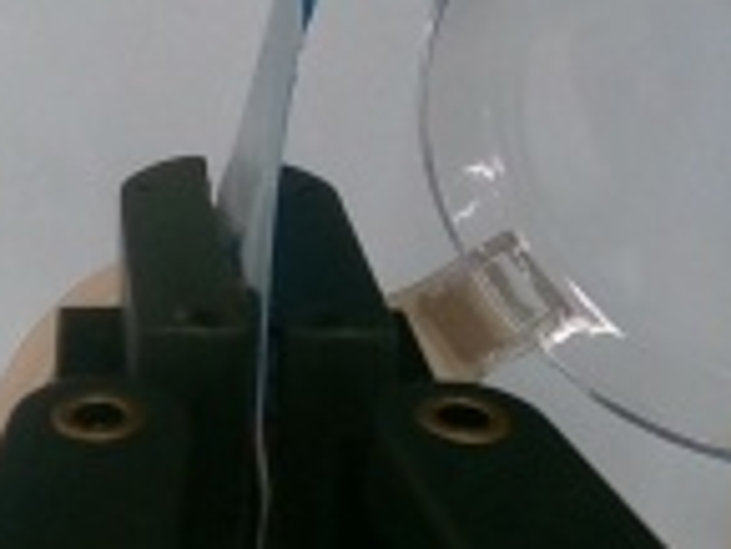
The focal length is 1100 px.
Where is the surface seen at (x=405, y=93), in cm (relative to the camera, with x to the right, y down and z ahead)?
(0.9, -4.9, 30.6)

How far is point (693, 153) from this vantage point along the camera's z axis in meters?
0.332

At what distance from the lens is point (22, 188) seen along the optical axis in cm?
26.1

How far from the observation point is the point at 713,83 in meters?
0.341

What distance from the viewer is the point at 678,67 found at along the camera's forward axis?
1.111ft

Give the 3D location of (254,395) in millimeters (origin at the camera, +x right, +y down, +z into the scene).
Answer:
(-9, 10, 87)

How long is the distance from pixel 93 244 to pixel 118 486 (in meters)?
0.203

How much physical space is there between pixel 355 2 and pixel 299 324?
0.236 meters

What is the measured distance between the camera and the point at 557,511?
0.234 feet

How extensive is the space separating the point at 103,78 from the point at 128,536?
230 millimetres

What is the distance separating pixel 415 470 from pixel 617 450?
0.232 metres

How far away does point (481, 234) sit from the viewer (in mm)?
170

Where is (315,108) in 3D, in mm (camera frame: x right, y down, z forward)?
(-15, -44, 296)

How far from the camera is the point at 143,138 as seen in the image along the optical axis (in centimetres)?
27.6

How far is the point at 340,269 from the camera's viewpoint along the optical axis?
0.320ft

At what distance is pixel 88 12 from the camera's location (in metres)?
0.281

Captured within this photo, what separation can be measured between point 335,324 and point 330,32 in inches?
8.96
